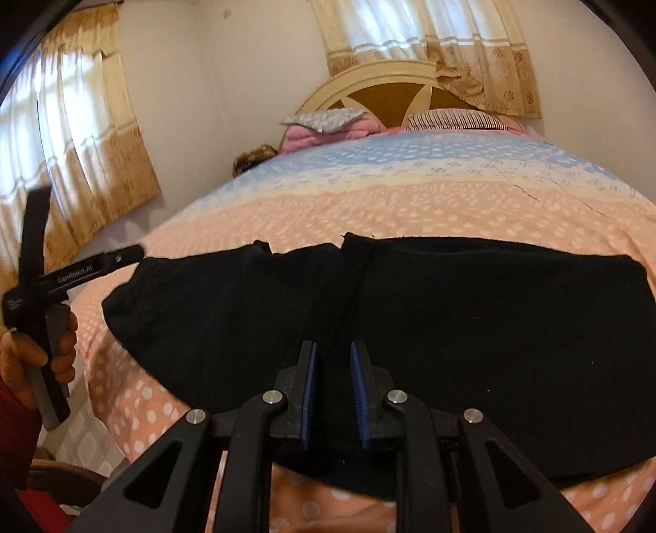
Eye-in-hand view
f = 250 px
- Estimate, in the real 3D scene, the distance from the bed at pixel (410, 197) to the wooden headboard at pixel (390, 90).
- 1.597 m
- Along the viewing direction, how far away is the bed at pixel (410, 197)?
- 0.304 m
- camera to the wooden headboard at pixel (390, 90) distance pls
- 1.321 m
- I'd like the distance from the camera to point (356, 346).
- 0.112 m
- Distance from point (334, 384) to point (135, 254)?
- 0.221 m
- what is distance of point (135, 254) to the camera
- 0.191 m
